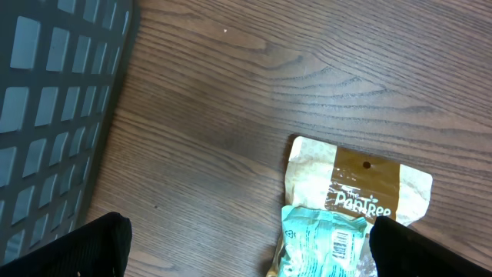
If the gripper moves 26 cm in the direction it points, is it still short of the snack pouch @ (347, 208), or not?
no
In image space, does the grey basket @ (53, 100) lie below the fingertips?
no
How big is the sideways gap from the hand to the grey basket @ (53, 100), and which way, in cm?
left by 12.4 cm
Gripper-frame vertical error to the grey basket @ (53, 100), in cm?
up by 2.5 cm
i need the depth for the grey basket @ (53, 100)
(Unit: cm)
about 15.9 cm
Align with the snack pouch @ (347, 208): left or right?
right
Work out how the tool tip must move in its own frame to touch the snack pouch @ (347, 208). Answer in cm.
right by 9.7 cm, down by 9.3 cm, forward by 11.6 cm
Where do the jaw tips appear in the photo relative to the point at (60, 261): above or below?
above
